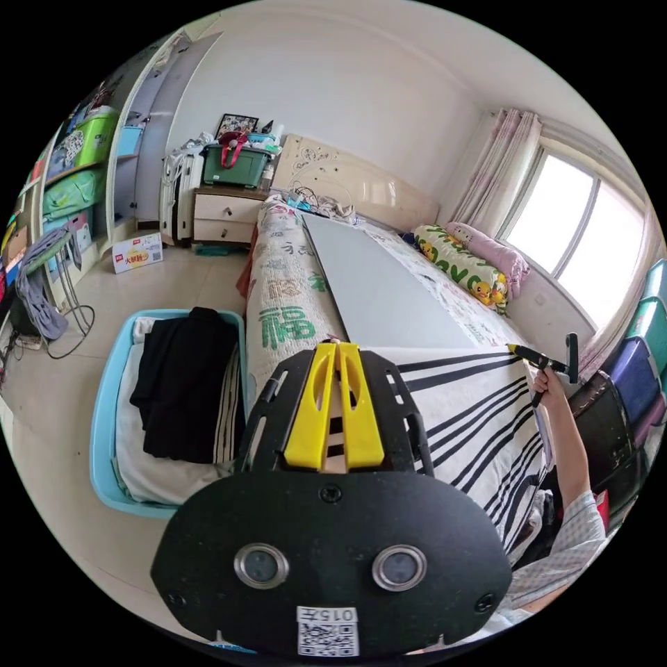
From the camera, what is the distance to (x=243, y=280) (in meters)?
1.029

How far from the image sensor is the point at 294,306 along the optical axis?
44.0cm

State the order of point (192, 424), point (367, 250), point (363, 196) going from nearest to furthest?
point (192, 424)
point (367, 250)
point (363, 196)

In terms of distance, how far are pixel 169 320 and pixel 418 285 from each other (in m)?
1.020

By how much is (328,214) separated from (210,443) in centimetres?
181.9

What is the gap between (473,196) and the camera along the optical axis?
5.605 feet

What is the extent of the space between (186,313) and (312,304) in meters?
0.495

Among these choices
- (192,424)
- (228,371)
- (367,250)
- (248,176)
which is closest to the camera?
(192,424)

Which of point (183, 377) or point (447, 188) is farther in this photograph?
point (447, 188)

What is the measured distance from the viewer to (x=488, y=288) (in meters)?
1.317

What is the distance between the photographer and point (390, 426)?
0.071 metres

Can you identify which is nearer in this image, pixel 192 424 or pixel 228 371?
pixel 192 424

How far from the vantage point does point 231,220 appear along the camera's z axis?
1340 millimetres

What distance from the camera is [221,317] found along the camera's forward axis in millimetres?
642

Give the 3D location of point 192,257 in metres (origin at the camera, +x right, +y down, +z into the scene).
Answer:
(-1.285, -0.740, 1.376)

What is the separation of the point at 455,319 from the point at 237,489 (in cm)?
91.2

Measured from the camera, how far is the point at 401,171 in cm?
187.8

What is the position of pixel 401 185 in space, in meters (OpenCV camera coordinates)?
(0.889, -2.059, 2.018)

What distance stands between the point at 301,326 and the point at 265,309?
0.342 ft

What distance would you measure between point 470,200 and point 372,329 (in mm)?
2809

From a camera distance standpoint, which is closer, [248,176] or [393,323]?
[393,323]

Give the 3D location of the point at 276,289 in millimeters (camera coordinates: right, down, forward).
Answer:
(-151, -131, 483)

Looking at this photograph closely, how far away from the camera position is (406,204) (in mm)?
2217
